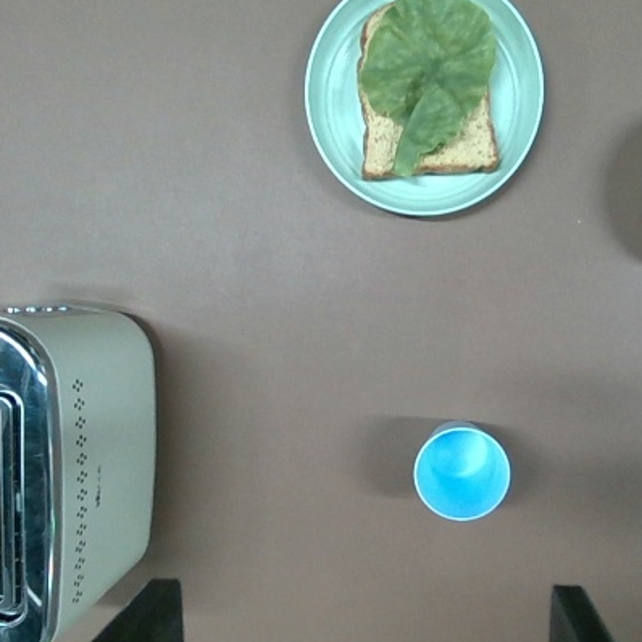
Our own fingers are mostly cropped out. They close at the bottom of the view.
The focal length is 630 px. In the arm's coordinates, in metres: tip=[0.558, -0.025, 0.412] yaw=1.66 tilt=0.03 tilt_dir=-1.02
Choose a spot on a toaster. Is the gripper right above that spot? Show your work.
Toaster: pixel (31, 399)
Spot straight below the gripper: (407, 404)
Gap right in the image ≈ -0.240 m
Gap up in the image ≈ 0.033 m
Image right, in the arm's axes = (cos(yaw), sin(yaw)) = (cos(1.66), sin(1.66)) = (-0.089, 0.996)
Image up, in the arm's axes = (-sin(yaw), cos(yaw)) = (-0.996, -0.089)
Move = gap right * image right + gap up * image up = -0.240 * (-0.089, 0.996) + 0.033 * (-0.996, -0.089) = (-0.012, -0.242) m
Goal = tip + move = (0.558, -0.025) + (-0.012, -0.242) = (0.546, -0.267) m
Length of the move = sqrt((-0.012)^2 + (-0.242)^2) = 0.242 m
Lined up (within 0.02 m)? 0.242 >= 0.02, so no
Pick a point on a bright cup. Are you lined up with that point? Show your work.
Bright cup: pixel (460, 471)
Spot straight below the gripper: (407, 404)
Gap right in the image ≈ 0.049 m
Gap up in the image ≈ -0.062 m
Image right, in the arm's axes = (cos(yaw), sin(yaw)) = (cos(1.66), sin(1.66)) = (-0.089, 0.996)
Image up, in the arm's axes = (-sin(yaw), cos(yaw)) = (-0.996, -0.089)
Move = gap right * image right + gap up * image up = 0.049 * (-0.089, 0.996) + (-0.062) * (-0.996, -0.089) = (0.057, 0.054) m
Goal = tip + move = (0.558, -0.025) + (0.057, 0.054) = (0.615, 0.029) m
Length of the move = sqrt(0.057^2 + 0.054^2) = 0.079 m
Lined up (within 0.02 m)? 0.079 >= 0.02, so no
